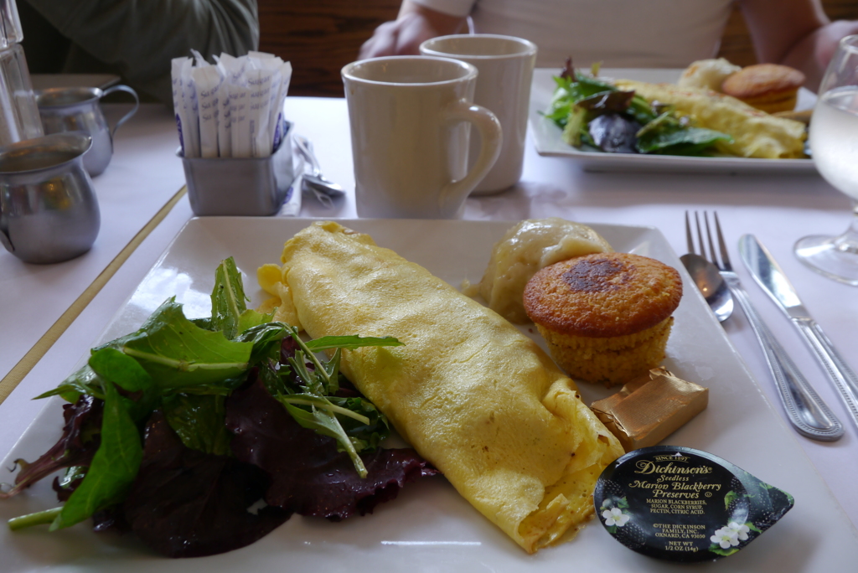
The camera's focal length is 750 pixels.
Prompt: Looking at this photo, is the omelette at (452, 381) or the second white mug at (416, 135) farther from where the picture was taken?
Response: the second white mug

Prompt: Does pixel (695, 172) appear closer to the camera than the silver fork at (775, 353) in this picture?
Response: no

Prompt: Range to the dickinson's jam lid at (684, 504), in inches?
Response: roughly 10.5 in

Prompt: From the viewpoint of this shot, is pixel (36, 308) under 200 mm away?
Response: no

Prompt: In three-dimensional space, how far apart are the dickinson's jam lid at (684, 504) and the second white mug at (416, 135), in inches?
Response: roughly 9.6 in

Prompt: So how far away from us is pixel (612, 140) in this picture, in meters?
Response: roughly 0.550 m

